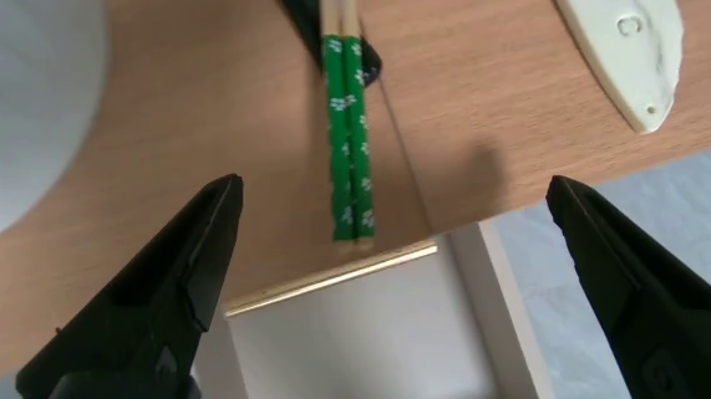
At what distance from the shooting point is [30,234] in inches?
5.69

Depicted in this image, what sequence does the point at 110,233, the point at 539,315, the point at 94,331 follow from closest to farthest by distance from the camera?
the point at 94,331, the point at 110,233, the point at 539,315

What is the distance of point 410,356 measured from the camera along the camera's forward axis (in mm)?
542

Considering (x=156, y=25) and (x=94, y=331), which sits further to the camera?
(x=156, y=25)

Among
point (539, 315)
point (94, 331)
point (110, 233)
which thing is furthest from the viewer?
point (539, 315)

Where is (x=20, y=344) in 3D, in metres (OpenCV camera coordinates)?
(-0.112, 0.049, 0.139)

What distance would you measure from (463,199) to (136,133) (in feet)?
0.40

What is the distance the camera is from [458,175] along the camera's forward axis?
152 millimetres

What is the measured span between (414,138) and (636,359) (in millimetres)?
96

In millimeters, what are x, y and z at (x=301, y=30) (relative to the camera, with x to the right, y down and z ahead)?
(-21, -66, 158)

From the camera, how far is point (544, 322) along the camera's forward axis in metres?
0.90

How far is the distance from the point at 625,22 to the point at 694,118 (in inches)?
1.82

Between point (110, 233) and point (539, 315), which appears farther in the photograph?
point (539, 315)

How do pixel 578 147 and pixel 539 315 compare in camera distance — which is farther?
pixel 539 315

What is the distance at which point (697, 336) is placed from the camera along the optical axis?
0.224 ft

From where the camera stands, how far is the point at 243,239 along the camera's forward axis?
0.15 meters

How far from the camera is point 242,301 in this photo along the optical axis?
0.487 ft

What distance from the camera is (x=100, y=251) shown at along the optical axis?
0.472ft

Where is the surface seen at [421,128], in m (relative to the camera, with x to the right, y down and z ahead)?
(0.025, -0.027, 0.153)

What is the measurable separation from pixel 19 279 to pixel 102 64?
0.08 m

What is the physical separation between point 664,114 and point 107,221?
0.21 m

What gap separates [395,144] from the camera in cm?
15.3

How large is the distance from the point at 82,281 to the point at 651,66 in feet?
0.74
